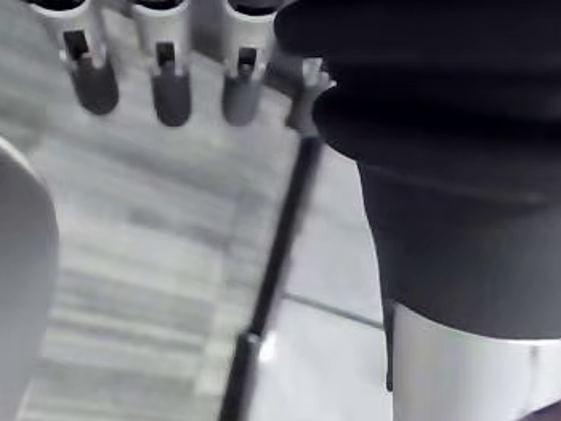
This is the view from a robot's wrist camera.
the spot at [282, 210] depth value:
78.6 centimetres.
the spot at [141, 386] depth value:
65.4 centimetres.
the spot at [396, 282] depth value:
7.7 centimetres.
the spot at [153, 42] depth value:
15.5 centimetres.
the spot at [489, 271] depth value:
6.5 centimetres.
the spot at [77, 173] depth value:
59.6 centimetres.
